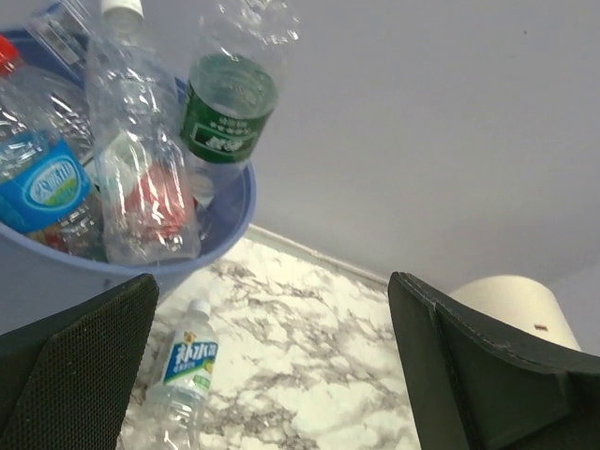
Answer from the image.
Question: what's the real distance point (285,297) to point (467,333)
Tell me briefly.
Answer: roughly 62.4 centimetres

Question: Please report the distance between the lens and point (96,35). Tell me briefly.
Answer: Around 29.3 centimetres.

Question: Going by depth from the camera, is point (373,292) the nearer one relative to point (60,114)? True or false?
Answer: false

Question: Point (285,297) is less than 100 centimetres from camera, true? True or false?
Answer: true

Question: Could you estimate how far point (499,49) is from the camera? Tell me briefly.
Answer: 50.9 centimetres, roughly.

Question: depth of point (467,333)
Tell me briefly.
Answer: 8.9 centimetres or so.

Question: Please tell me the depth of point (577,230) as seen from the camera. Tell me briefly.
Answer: I'd say 82.0 centimetres.

